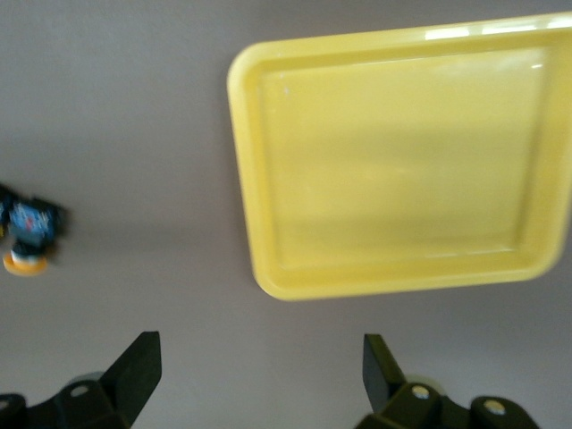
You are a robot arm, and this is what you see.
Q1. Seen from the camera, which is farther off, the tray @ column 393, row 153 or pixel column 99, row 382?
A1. The tray @ column 393, row 153

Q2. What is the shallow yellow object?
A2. A plastic tray.

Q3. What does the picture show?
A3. A yellow plastic tray and a small dark toy-like object with an orange base lie on a grey surface, with two black gripper fingers at the bottom edge.

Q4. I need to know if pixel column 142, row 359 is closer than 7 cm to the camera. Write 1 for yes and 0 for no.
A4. 0

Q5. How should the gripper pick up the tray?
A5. Pinch it by the rim.

